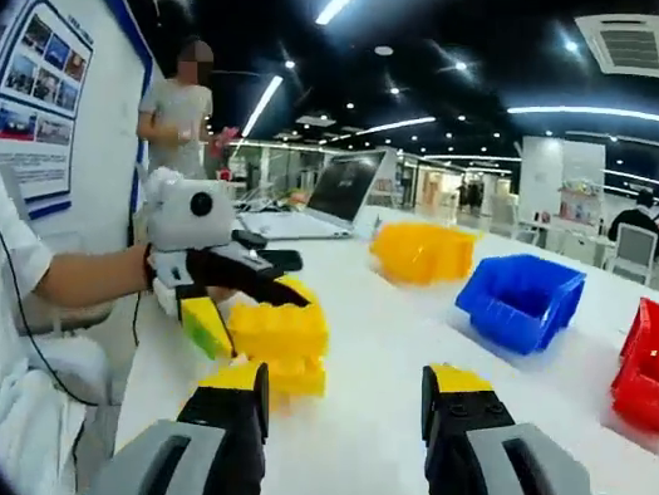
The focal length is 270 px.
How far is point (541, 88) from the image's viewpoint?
217.3 centimetres

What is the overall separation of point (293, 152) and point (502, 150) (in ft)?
14.025

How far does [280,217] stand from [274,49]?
3280 mm

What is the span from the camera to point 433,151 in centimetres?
485.6

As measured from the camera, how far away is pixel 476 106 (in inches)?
136.48

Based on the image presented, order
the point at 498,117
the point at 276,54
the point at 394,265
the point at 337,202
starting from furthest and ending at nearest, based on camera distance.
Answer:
1. the point at 498,117
2. the point at 276,54
3. the point at 337,202
4. the point at 394,265

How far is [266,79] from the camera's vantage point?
3.687m

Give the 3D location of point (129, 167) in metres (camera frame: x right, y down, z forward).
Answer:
(-2.347, -0.906, 2.339)

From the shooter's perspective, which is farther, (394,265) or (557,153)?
(557,153)

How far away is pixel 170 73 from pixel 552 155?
21.138ft

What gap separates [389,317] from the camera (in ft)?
0.965

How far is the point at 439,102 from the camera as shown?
3.738m

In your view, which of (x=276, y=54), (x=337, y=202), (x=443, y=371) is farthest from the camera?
(x=276, y=54)

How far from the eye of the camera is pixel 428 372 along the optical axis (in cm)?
9.7

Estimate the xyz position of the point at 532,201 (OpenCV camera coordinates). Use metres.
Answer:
(3.511, -0.786, 3.550)

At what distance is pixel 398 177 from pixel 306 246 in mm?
4993

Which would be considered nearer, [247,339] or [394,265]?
[247,339]

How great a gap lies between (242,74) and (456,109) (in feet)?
12.182

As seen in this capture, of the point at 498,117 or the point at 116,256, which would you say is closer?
the point at 116,256

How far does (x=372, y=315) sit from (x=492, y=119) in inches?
200.17

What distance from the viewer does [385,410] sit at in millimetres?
156

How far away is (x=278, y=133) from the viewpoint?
5.259 m

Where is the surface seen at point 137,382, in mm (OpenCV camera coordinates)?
(-147, 102, 141)
